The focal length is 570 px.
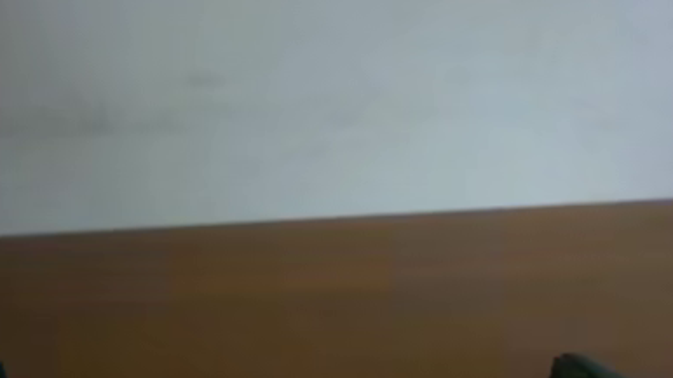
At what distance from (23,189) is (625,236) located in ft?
2.157

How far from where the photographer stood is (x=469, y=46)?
618 millimetres

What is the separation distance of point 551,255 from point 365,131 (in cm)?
23.0

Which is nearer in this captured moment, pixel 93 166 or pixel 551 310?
pixel 551 310

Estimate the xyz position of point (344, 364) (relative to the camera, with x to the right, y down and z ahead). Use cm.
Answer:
(0.5, 13.2, 42.9)

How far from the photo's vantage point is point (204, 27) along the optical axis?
567 millimetres

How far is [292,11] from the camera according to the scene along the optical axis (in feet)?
1.890

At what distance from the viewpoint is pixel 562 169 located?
2.255 ft

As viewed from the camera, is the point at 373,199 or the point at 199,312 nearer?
the point at 199,312

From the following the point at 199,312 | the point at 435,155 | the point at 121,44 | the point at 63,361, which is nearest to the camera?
the point at 63,361

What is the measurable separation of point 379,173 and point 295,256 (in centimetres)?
14.5

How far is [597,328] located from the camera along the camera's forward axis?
481 mm

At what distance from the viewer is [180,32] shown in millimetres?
564

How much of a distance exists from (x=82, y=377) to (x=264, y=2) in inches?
15.17

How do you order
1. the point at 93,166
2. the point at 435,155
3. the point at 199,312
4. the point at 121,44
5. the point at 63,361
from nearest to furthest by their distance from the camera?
the point at 63,361 < the point at 199,312 < the point at 121,44 < the point at 93,166 < the point at 435,155

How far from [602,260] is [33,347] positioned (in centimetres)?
53.2

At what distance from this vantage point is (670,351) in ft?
1.492

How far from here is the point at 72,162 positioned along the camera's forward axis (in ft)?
1.944

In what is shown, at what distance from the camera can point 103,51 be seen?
55.7cm

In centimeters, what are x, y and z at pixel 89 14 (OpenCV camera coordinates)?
(-24.6, -17.4, 54.2)

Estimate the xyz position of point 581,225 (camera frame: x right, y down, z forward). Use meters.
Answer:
(0.272, 0.041, 0.660)

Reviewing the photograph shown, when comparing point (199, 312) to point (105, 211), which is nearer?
point (199, 312)

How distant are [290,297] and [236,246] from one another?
0.381ft
